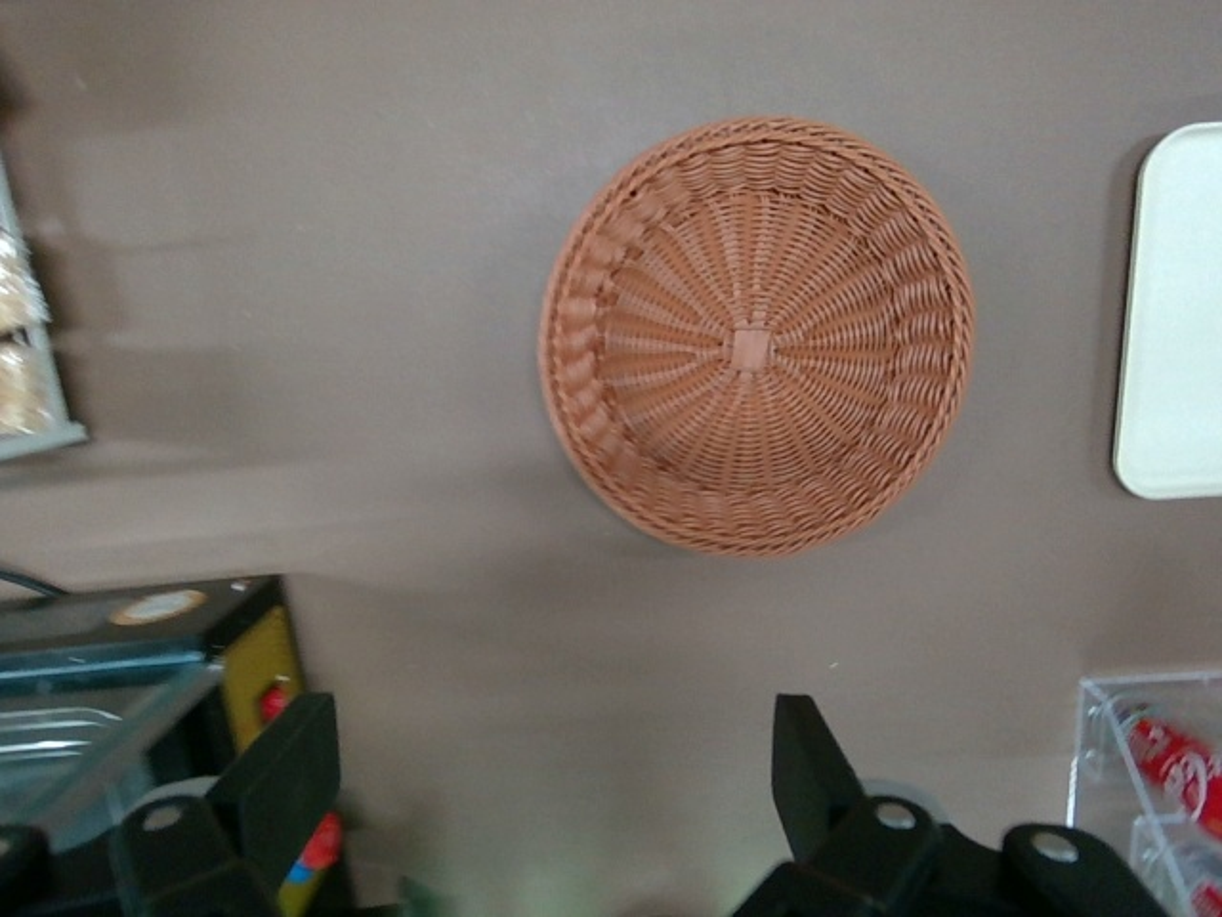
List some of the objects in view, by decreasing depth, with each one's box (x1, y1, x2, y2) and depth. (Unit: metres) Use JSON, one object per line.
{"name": "clear plastic container", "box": [1067, 671, 1222, 917], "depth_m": 0.628}
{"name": "gray rack", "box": [0, 159, 88, 460], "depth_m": 0.559}
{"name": "white rectangular tray", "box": [1113, 124, 1222, 499], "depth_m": 0.553}
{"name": "clear plastic bag", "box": [0, 342, 53, 436], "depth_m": 0.546}
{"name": "round wicker basket", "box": [538, 118, 974, 556], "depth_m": 0.539}
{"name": "red soda can", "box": [1117, 703, 1222, 839], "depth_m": 0.536}

